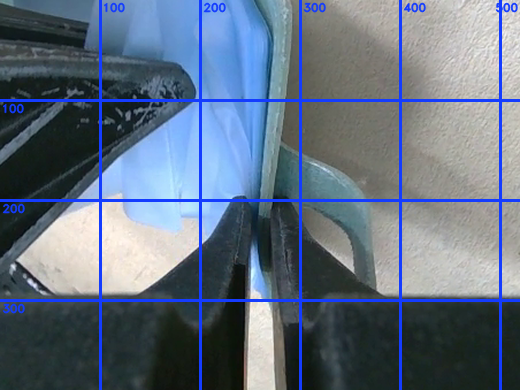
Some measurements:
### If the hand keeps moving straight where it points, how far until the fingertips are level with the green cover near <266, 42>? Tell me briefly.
About 1.2 centimeters along the axis.

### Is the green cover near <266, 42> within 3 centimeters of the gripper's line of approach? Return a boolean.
false

